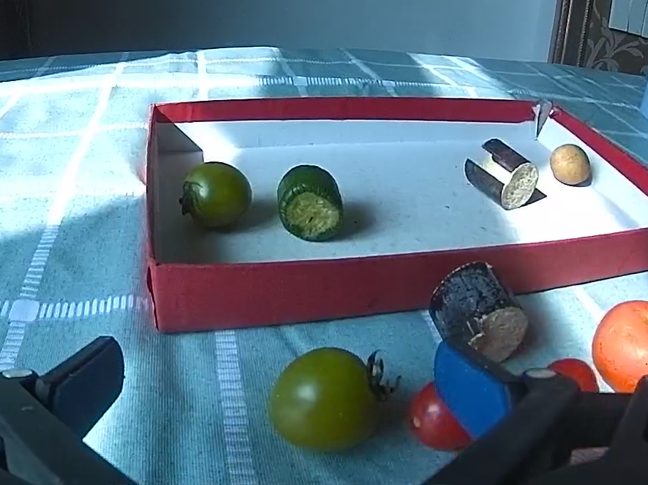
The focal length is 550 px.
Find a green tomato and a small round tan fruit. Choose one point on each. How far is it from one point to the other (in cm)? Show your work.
Green tomato: pixel (215, 192), depth ≈ 27.2 cm
Small round tan fruit: pixel (569, 158), depth ≈ 34.8 cm
Gap in the image plane ≈ 23.9 cm
Depth gap = 34.8 − 27.2 = 7.6 cm
Distance = √(gap in the image plane² + depth gap²) = √(23.9² + 7.6²) = 25.1 cm
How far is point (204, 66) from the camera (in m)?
0.571
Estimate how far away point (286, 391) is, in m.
0.163
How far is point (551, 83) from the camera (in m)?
0.628
